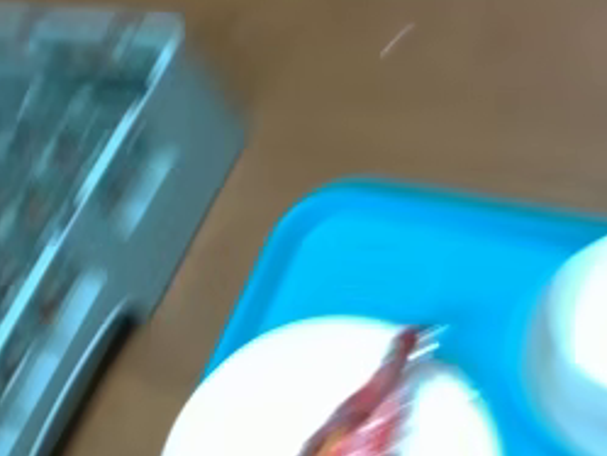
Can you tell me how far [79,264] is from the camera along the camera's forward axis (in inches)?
19.13

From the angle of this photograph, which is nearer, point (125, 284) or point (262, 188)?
point (125, 284)

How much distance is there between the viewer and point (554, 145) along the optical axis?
515 millimetres

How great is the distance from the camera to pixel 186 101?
55.1cm

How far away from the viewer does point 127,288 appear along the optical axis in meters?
0.526

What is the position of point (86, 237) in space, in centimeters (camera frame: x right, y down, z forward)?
(-13.8, 0.6, 48.9)

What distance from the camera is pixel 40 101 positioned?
0.690 meters

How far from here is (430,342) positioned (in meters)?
0.455

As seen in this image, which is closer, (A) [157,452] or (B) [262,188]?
(A) [157,452]

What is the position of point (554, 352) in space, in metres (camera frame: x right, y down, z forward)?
(0.111, 0.057, 0.373)

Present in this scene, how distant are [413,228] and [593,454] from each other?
189 mm

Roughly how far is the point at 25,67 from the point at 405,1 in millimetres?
314

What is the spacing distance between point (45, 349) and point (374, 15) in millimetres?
354

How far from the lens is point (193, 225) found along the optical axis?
573 millimetres

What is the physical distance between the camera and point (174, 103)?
0.542 meters

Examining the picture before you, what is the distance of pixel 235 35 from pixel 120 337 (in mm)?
283

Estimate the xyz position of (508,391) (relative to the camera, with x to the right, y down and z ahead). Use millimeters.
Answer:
(108, 88, 440)

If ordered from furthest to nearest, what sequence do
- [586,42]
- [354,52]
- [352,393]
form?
[354,52] → [586,42] → [352,393]

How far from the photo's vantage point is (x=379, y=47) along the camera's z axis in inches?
24.14

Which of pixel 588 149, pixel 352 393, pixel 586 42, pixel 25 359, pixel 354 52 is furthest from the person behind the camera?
pixel 354 52

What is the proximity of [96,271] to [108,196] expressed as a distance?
50 mm

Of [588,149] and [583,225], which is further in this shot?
[588,149]

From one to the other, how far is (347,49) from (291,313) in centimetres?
22.3
